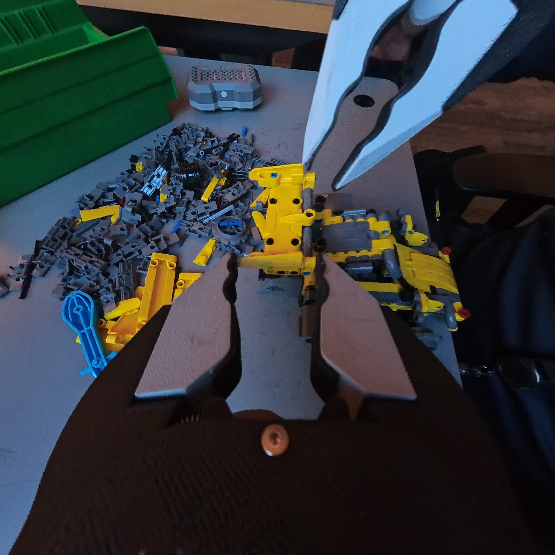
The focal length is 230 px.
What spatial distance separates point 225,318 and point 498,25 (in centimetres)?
17.5

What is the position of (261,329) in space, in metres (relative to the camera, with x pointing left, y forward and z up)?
(0.015, 0.220, -0.049)

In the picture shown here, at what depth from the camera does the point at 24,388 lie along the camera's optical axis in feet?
0.626

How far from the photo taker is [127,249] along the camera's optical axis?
0.771 feet

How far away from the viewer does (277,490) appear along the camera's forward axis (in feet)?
0.141

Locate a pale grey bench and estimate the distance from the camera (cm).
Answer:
(45, 405), 18.6 cm

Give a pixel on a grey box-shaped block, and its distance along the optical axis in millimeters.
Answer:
[223, 88], 324 millimeters

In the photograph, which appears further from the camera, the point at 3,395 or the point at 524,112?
the point at 524,112

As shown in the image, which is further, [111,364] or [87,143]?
[87,143]

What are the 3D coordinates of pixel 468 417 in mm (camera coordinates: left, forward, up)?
(-47, 58, -35)

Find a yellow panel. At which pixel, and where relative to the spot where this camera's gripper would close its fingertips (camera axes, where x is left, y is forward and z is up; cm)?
(282, 216), offset (-0.4, 0.5, 2.6)

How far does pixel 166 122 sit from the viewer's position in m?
0.336

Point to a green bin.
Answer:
(75, 99)

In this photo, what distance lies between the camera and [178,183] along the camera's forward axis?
0.265 meters

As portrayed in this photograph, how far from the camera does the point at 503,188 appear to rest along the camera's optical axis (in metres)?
0.362

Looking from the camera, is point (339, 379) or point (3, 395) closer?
point (339, 379)

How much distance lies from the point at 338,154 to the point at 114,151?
1.000 feet

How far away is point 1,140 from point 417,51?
0.367 meters

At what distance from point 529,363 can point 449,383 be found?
0.758ft

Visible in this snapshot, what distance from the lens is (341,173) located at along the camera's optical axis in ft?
0.475

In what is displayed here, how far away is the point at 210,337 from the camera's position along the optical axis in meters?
0.078
